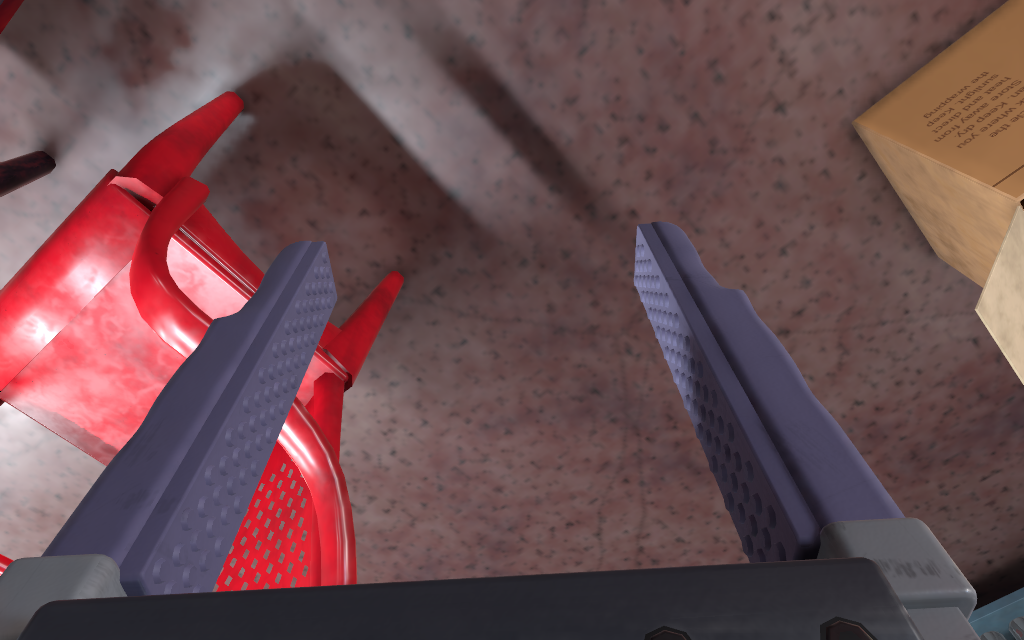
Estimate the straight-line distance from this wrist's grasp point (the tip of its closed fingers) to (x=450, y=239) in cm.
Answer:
121.7

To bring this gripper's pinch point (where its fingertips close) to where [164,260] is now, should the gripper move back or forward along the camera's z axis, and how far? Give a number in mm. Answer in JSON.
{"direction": "forward", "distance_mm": 569}

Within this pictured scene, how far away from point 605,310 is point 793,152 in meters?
0.501

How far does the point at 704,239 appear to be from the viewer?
4.545 feet

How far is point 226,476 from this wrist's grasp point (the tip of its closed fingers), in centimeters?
8.6

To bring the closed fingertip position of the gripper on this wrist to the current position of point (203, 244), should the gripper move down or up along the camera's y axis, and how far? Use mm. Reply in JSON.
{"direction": "up", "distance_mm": 91}

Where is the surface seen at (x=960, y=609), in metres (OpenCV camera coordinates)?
(0.048, 0.031, 0.069)

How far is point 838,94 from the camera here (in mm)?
1243

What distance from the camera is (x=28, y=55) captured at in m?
1.168

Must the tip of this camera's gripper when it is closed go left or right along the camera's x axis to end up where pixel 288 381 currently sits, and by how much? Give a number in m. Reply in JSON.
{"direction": "left", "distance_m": 0.037}

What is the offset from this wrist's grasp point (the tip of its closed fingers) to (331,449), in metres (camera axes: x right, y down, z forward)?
(-0.215, 0.175, 0.630)

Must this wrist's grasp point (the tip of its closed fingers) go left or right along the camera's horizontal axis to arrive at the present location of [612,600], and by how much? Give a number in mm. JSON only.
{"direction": "right", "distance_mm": 17}

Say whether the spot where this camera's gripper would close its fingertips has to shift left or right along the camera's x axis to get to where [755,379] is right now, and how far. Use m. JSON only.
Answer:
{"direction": "right", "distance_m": 0.046}

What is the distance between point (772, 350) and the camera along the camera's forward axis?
110mm

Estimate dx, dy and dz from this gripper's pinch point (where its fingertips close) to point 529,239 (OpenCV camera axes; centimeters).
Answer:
(4.4, -15.6, 120.6)

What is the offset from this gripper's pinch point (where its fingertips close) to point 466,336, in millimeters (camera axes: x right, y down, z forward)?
(-97, 53, 1322)

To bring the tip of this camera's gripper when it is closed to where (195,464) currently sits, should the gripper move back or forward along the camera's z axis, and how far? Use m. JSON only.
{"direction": "back", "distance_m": 0.074}

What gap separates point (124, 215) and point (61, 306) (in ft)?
0.617

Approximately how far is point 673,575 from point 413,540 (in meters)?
1.876

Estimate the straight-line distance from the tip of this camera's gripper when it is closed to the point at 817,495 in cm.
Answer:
10.4
